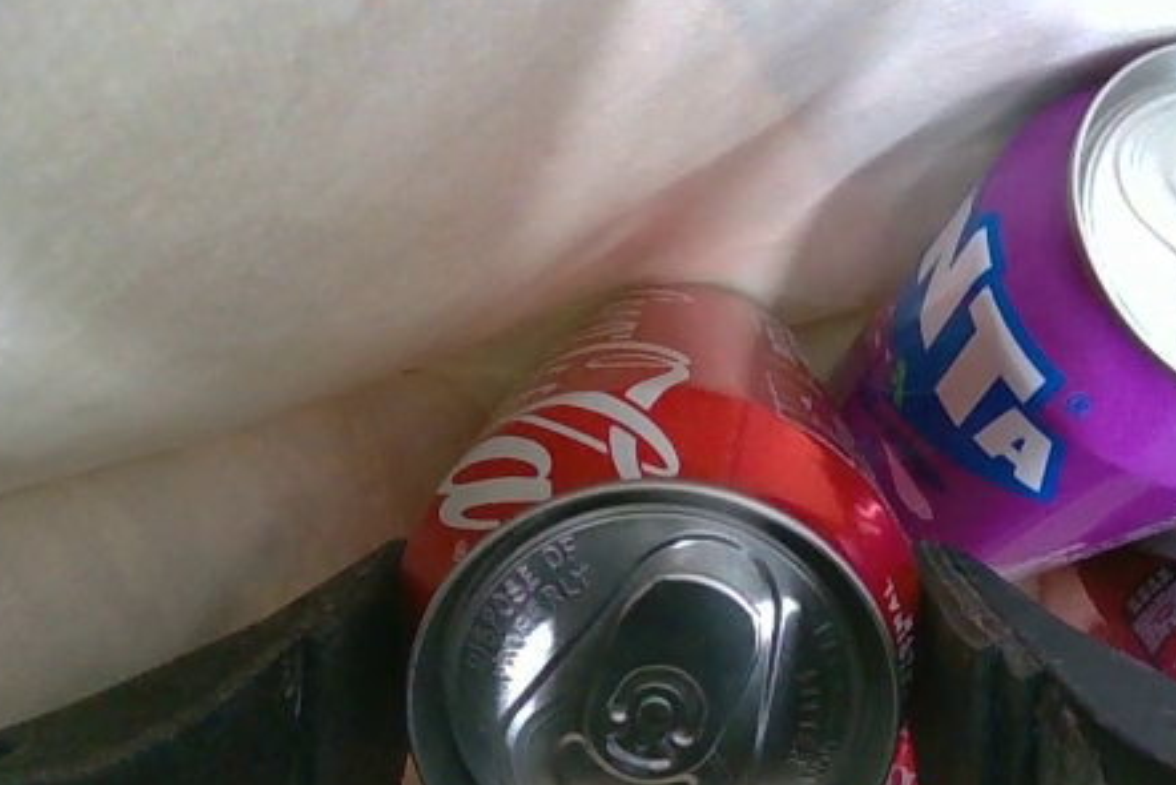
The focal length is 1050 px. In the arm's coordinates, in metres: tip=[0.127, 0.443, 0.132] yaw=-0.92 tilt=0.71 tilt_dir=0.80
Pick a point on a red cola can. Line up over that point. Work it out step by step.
Red cola can: at (653, 677)
Where the gripper would land: (671, 561)
Offset right in the picture ≈ 0.004 m
Offset up in the picture ≈ 0.001 m
Picture right, in the arm's axes = (cos(yaw), sin(yaw)) = (cos(-0.92), sin(-0.92)) = (0.606, -0.796)
Picture up, in the arm's axes = (-sin(yaw), cos(yaw)) = (0.796, 0.606)
Move = offset right · picture right + offset up · picture up = 0.004 · (0.606, -0.796) + 0.001 · (0.796, 0.606) = (0.003, -0.003) m
Goal = tip + move = (0.127, 0.443) + (0.003, -0.003) = (0.130, 0.440) m
Length of the move = √(0.003² + (-0.003)²) = 0.004 m
Lined up before the move (within 0.02 m)? 0.004 < 0.02, so yes
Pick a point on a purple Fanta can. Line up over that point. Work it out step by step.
Purple Fanta can: at (1126, 328)
Where the gripper would land: (671, 561)
Offset right in the picture ≈ 0.059 m
Offset up in the picture ≈ 0.034 m
Picture right, in the arm's axes = (cos(yaw), sin(yaw)) = (cos(-0.92), sin(-0.92)) = (0.606, -0.796)
Picture up, in the arm's axes = (-sin(yaw), cos(yaw)) = (0.796, 0.606)
Move = offset right · picture right + offset up · picture up = 0.059 · (0.606, -0.796) + 0.034 · (0.796, 0.606) = (0.063, -0.026) m
Goal = tip + move = (0.127, 0.443) + (0.063, -0.026) = (0.190, 0.417) m
Length of the move = √(0.063² + (-0.026)²) = 0.068 m
Lined up before the move (within 0.02 m)? 0.068 ≥ 0.02, so no
